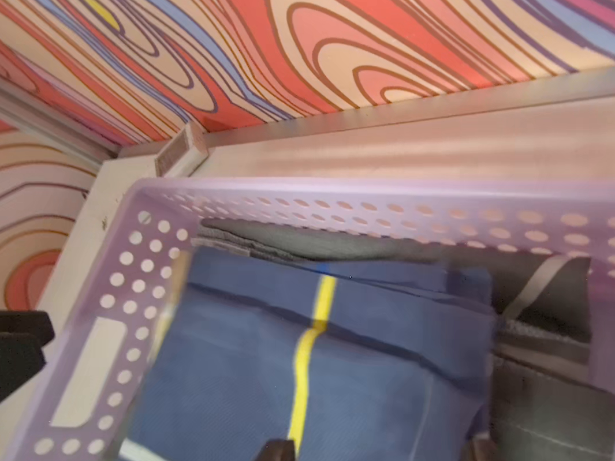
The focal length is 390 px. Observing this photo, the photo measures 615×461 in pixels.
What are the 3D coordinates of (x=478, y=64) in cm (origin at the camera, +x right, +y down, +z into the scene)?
(11.9, -10.9, 25.6)

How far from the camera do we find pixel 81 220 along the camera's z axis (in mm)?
576

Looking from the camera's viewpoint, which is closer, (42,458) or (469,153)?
(469,153)

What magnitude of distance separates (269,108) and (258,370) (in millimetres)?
258

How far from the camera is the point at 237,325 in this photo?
23.8cm

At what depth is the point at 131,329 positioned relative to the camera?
0.333m

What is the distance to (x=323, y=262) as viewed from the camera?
8.95 inches

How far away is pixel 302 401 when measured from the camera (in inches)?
7.50

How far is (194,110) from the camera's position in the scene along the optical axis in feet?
1.503

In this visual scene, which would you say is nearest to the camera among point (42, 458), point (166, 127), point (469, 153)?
point (469, 153)

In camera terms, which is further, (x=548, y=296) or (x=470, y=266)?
(x=470, y=266)

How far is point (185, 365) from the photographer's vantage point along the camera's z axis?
0.833 ft

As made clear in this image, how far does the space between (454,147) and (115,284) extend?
0.869 feet

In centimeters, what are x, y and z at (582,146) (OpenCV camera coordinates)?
(16.1, -4.7, 20.1)

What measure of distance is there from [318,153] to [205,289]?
13.7 centimetres

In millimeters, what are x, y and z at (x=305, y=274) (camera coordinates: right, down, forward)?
(0, 23, 226)

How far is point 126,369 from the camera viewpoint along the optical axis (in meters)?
0.331

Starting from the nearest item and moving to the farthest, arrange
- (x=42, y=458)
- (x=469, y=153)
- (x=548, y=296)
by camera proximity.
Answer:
(x=548, y=296) < (x=469, y=153) < (x=42, y=458)

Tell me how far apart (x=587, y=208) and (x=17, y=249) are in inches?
26.63

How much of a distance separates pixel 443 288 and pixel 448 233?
24mm

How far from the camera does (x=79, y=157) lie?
636 mm

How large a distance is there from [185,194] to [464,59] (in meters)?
0.209

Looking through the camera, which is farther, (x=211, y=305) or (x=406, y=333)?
(x=211, y=305)
